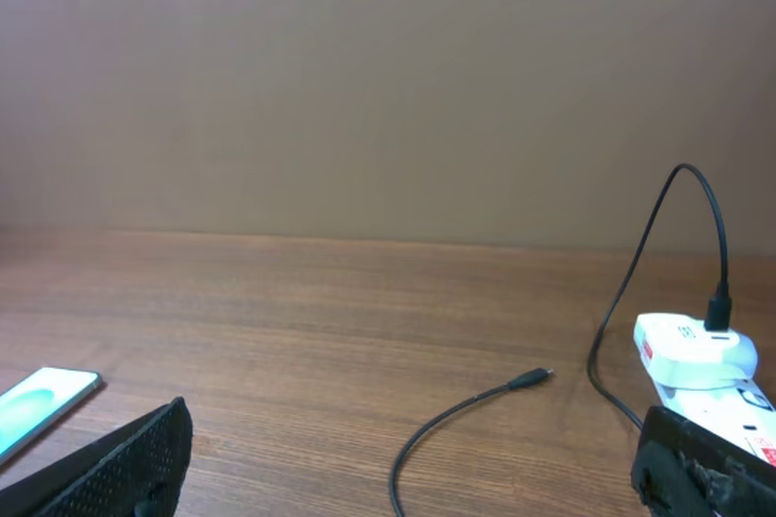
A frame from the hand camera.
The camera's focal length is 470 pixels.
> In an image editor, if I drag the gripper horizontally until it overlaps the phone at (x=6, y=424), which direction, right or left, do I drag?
left
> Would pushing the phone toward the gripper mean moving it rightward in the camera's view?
yes
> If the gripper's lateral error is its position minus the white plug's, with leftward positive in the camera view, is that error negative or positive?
positive
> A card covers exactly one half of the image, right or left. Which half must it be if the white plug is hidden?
right
